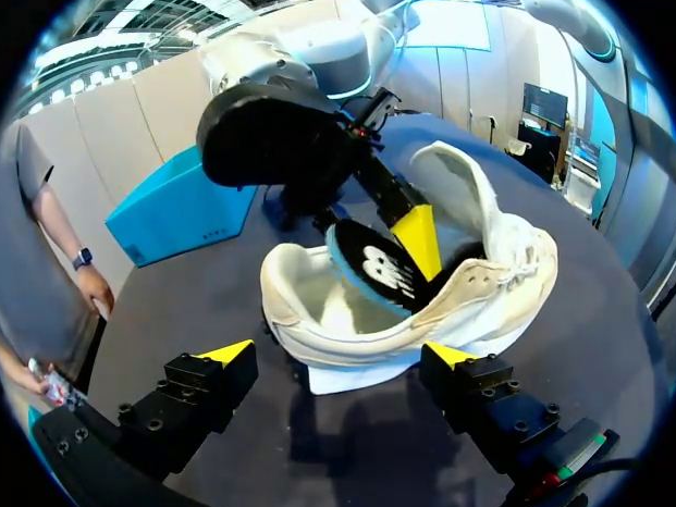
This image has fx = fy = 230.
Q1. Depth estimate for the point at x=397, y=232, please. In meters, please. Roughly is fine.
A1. around 0.12 meters

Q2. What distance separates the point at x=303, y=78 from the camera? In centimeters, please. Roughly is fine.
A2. around 17 centimeters

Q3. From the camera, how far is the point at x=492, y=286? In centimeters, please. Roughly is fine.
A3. around 11 centimeters

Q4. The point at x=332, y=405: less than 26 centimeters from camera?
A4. yes

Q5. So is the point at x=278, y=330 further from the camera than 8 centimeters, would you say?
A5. yes

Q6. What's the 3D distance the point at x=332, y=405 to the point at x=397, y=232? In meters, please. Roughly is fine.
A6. around 0.15 meters

